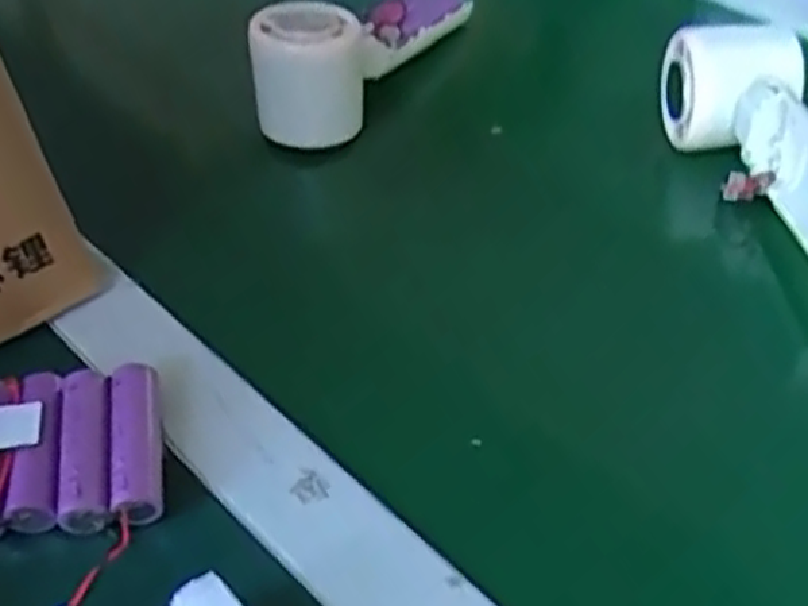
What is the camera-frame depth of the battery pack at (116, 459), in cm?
36.2
